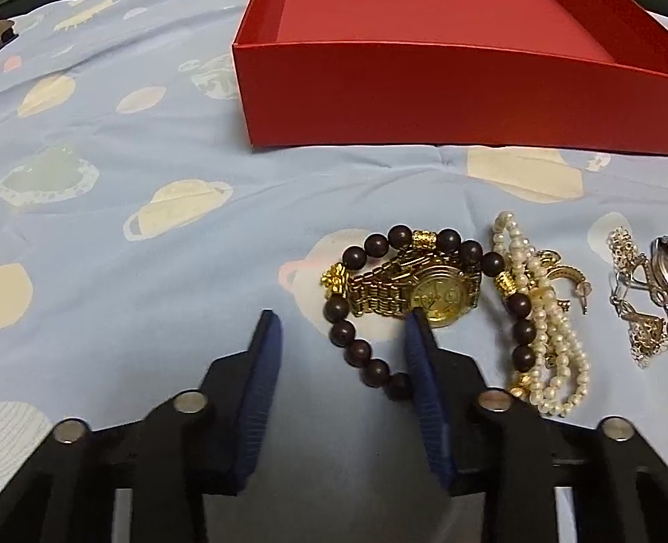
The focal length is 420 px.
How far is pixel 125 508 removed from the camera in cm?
9.8

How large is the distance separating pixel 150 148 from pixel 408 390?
150mm

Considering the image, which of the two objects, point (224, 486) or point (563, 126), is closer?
point (224, 486)

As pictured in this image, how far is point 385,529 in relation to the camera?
0.320ft

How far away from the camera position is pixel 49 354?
0.398 feet

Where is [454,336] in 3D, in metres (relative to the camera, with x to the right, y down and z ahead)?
(0.037, 0.021, 0.126)

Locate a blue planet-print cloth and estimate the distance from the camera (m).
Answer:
[75, 239], 0.147 m

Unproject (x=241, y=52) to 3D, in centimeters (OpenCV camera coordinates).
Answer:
(-3.2, -7.4, 12.7)

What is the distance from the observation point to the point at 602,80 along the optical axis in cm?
13.3

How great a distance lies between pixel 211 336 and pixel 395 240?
0.216ft

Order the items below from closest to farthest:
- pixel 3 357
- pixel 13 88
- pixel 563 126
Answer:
pixel 3 357 → pixel 563 126 → pixel 13 88

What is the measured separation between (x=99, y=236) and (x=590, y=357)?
0.185 m

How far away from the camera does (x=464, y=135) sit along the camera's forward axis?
0.526 feet

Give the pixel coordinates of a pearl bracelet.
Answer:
(553,340)

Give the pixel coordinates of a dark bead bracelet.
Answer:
(365, 354)

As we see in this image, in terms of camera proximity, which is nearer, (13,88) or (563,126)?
(563,126)

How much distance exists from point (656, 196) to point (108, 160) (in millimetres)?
261

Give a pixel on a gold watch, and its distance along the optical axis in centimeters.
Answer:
[439, 290], 12.4 centimeters

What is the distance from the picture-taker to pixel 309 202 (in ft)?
0.503

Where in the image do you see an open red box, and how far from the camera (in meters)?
(479, 98), 0.143 meters

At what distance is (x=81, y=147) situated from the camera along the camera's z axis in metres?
0.176

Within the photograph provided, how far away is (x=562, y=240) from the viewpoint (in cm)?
14.2
